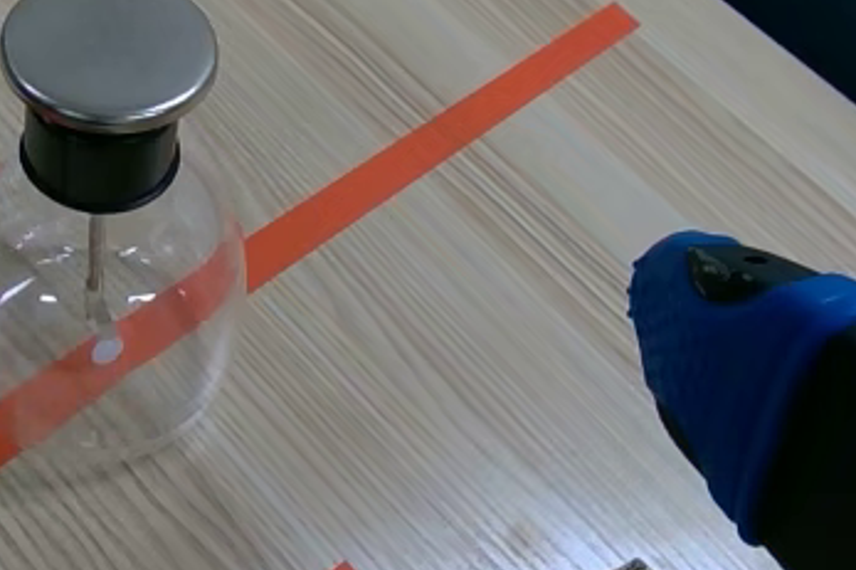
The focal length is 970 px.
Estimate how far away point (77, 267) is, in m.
0.254
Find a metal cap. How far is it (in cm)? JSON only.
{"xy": [107, 50], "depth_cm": 22.0}
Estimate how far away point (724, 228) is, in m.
0.437
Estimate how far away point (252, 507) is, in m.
0.325
